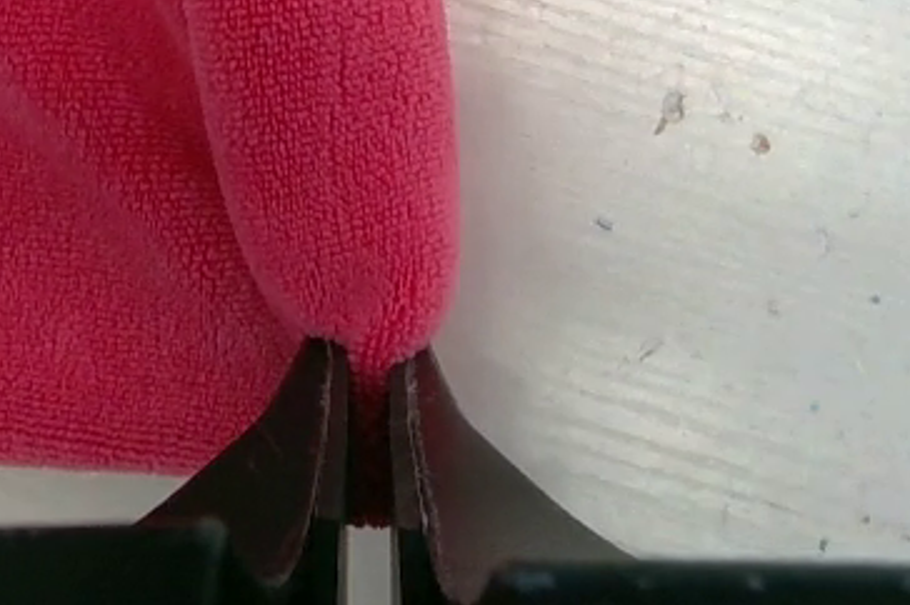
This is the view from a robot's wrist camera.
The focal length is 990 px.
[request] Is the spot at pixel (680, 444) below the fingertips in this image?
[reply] Yes.
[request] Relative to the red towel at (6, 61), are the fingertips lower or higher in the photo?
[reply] The fingertips are lower in the photo.
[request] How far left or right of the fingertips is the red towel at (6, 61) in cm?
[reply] Estimate: 5.4 cm left.
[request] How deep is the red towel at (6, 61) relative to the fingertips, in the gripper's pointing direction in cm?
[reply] That'd be 3.3 cm.
